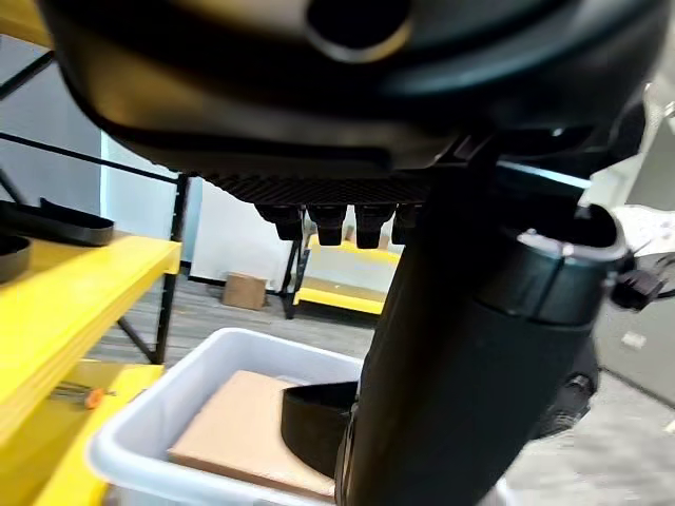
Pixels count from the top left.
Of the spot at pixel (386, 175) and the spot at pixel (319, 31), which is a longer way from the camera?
The spot at pixel (386, 175)
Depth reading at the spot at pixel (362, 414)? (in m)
Approximately 0.077m
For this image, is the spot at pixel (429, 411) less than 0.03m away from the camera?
No
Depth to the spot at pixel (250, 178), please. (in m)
Approximately 0.075m
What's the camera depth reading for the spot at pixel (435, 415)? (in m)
Approximately 0.063m
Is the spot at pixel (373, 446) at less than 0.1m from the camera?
Yes
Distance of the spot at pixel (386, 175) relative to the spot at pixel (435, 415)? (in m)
Approximately 0.048m
